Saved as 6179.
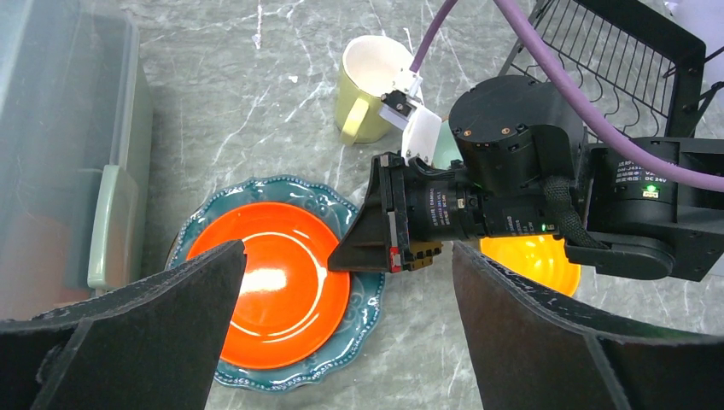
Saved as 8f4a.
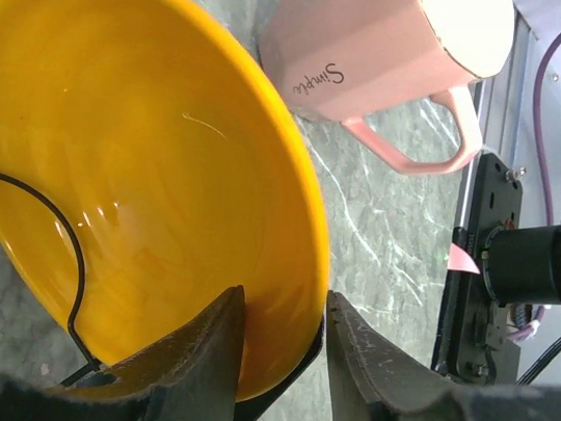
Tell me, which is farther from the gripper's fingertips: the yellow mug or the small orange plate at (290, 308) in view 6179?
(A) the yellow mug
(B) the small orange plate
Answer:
A
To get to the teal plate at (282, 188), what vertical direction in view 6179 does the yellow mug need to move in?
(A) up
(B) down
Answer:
B
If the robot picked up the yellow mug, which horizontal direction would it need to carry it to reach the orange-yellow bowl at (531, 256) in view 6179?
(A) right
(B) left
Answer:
A
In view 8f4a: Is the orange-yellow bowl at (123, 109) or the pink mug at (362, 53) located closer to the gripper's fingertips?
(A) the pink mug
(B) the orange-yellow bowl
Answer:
B
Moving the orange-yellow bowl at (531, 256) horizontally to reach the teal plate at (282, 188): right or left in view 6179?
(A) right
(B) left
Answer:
B
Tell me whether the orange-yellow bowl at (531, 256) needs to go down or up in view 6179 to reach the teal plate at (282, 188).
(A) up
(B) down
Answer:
A
